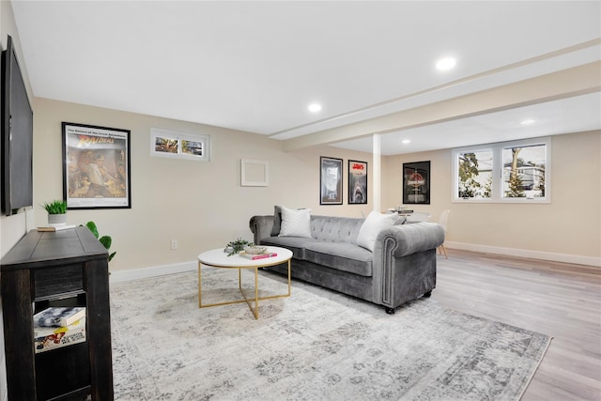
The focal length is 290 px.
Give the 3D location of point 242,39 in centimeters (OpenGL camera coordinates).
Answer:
(-43, 119, -215)

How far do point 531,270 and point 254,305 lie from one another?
4227 mm

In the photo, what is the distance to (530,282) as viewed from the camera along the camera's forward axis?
12.5 ft

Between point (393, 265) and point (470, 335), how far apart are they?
2.57 ft

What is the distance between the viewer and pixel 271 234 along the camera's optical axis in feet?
14.9

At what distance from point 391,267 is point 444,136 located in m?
3.58

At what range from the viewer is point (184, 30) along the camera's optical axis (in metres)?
2.03

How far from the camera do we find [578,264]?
489 centimetres

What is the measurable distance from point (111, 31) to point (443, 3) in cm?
220

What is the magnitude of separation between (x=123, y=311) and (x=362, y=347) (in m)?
2.25

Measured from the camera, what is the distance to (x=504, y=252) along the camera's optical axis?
570 centimetres

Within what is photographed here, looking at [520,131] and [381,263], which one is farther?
[520,131]

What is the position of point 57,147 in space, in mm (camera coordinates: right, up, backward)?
(-2846, 616, -3410)

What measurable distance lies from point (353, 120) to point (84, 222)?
3829 millimetres

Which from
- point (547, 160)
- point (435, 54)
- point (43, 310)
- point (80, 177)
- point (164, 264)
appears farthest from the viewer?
point (547, 160)

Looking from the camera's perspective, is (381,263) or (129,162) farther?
(129,162)

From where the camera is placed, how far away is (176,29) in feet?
6.63

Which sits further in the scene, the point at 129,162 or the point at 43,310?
the point at 129,162

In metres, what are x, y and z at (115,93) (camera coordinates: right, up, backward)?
(-2.04, 1.18, -3.22)

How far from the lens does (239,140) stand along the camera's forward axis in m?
5.00

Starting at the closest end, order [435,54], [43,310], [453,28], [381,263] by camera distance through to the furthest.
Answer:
[43,310], [453,28], [435,54], [381,263]

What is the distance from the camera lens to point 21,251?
5.02ft

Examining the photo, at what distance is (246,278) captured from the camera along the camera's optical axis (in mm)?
3920
